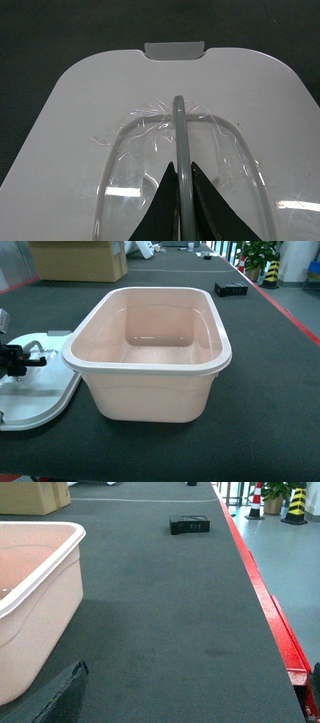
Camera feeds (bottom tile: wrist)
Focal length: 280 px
<question>How much distance lies between the point at 298,653 and the point at 21,551, point to point, in cm? Digits only.</question>
<answer>51.6</answer>
<question>how far away is the point at 116,534 from the point at 38,709
[cm] Digits only.</question>
<answer>91.6</answer>
<question>How far is the point at 266,722 away from the point at 140,541, in cm? Digits only.</question>
<answer>68.8</answer>
<question>Let me know the depth of the point at 38,709. [cm] Digits only.</question>
<answer>7.6</answer>
<question>Nearer to camera: the point at 298,653, or the point at 21,551?</question>
<answer>point at 298,653</answer>
<question>closest to cam between the point at 140,541 and the point at 14,650?</question>
<answer>point at 14,650</answer>
<question>Which one is more distant from the lens: the point at 116,534 or the point at 266,722?</question>
<answer>point at 116,534</answer>
